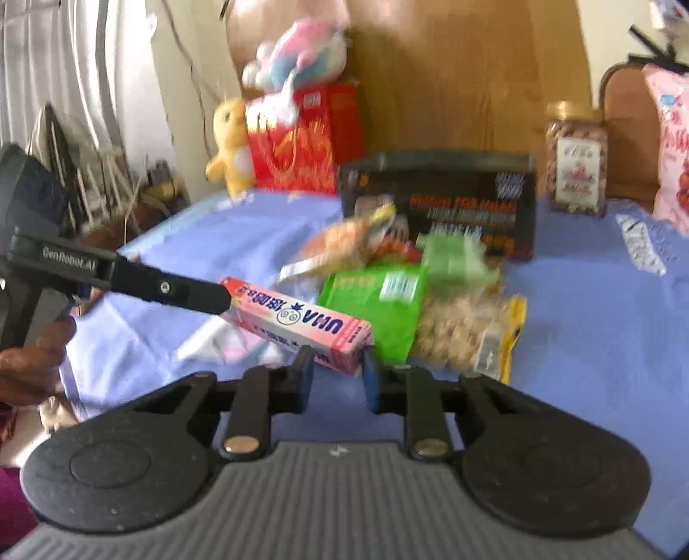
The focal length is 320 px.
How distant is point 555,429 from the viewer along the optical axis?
0.051m

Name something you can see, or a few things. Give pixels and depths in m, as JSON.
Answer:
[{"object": "green pack", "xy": [375, 306], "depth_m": 0.203}, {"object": "black box", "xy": [444, 203], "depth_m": 0.277}, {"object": "nut bag", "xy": [465, 336], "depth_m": 0.177}, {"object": "long pink snack box", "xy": [297, 321], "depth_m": 0.154}, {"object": "nut jar", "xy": [577, 160], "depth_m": 0.308}]

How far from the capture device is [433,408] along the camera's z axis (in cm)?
7.1

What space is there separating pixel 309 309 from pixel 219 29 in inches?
33.58

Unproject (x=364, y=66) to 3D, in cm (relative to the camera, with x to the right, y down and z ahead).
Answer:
(5.7, -39.3, 50.6)

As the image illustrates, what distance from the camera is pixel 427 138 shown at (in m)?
0.523

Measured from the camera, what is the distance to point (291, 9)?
0.497m

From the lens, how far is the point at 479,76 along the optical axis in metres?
0.405

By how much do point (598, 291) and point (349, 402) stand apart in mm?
218

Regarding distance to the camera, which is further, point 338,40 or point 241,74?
point 241,74

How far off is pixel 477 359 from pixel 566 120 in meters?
0.367

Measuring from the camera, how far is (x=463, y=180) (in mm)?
257

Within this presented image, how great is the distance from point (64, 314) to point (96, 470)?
17.2 centimetres

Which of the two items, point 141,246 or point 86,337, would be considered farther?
point 141,246

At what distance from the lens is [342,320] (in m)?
0.148

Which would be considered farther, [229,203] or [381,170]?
[229,203]

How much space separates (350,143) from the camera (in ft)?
1.762

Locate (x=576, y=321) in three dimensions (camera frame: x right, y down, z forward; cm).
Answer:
(17.4, 3.2, 18.0)
